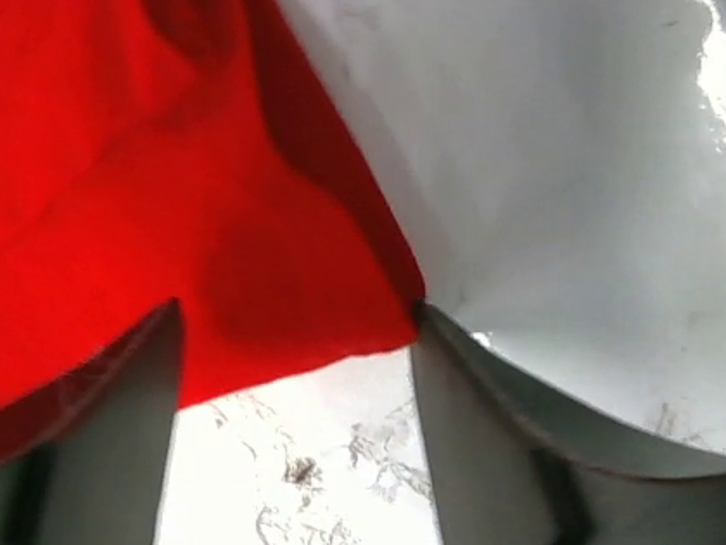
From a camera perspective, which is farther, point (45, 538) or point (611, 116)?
point (611, 116)

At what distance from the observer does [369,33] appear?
0.418 ft

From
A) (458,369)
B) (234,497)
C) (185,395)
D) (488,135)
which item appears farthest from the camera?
(234,497)

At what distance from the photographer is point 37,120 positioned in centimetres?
15.4

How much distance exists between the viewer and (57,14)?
140mm

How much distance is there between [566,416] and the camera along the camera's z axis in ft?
0.292

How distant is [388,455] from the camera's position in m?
0.177

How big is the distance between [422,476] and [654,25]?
117 millimetres

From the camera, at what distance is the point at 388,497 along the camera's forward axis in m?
0.185

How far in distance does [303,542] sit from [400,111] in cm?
13.4

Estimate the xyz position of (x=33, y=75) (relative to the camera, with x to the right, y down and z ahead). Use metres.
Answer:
(-0.077, -0.046, 0.149)

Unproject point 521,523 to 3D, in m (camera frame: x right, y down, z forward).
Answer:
(0.018, 0.028, 0.080)

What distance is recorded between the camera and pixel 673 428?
15.0 centimetres

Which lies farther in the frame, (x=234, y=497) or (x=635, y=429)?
(x=234, y=497)

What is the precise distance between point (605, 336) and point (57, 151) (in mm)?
131

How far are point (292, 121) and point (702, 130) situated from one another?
7.5 cm

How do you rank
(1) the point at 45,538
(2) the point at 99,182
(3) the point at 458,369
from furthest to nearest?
(2) the point at 99,182 > (3) the point at 458,369 > (1) the point at 45,538

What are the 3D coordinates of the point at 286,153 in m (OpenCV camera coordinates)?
(-0.016, -0.025, 0.139)

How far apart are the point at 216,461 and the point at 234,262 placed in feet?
0.242

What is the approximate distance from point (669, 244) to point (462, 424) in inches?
2.21

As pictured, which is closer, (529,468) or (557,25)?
(529,468)

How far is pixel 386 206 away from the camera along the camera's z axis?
14.3cm

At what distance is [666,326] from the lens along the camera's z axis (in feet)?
0.457
